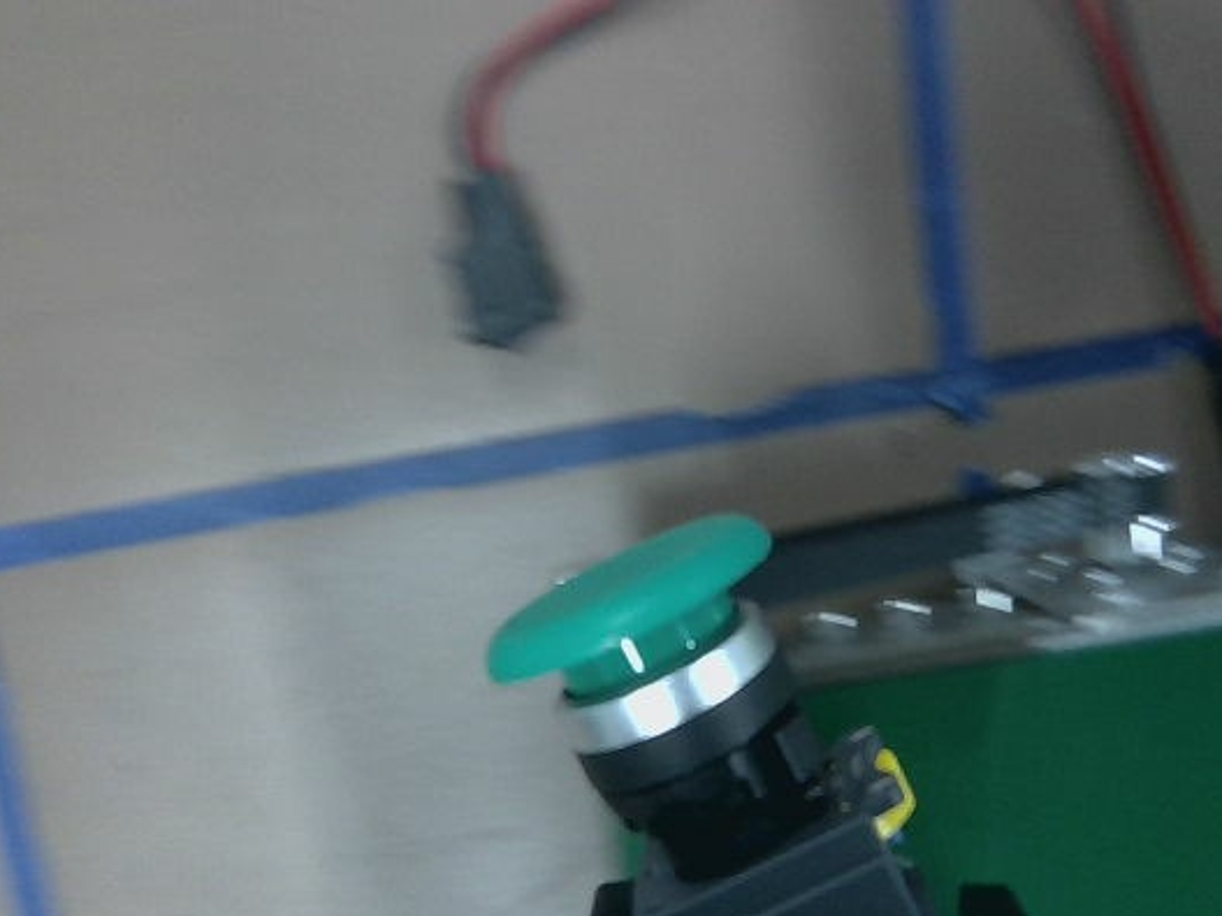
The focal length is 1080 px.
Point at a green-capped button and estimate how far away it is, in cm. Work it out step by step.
Location: (648, 608)
Edge pixels: (509, 680), (768, 551)
Span in the image = sqrt((768 - 509)^2 + (680 - 551)^2) = 289 px
Physical span ≈ 4.1 cm
Depth = focal length * physical span / span in the image = 1080 * 4.1 / 289 = 15.3 cm
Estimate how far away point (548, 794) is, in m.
0.269
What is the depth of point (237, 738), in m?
0.264
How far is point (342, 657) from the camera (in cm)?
26.2
